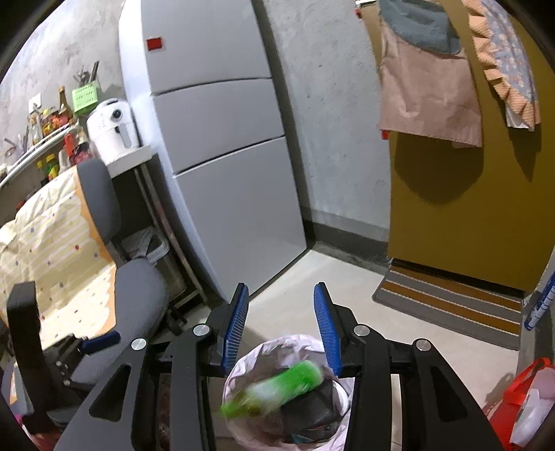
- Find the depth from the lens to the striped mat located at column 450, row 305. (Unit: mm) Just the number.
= 609
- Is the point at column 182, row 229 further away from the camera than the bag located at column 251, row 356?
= yes
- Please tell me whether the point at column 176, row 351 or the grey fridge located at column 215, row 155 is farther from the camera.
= grey fridge located at column 215, row 155
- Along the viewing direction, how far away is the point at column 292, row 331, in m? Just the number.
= 0.74
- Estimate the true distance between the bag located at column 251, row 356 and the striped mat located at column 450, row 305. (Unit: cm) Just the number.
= 76
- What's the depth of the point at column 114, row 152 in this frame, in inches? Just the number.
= 25
